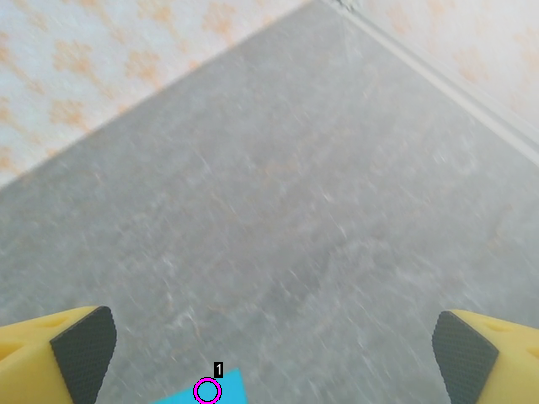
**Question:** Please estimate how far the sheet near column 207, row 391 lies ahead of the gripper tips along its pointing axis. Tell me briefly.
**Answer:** 11.4 cm in the pointing direction.

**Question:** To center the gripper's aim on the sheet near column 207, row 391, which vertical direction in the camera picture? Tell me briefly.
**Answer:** Camera frame says down.

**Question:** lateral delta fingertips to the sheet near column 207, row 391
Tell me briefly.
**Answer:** 5.7 cm to the left.

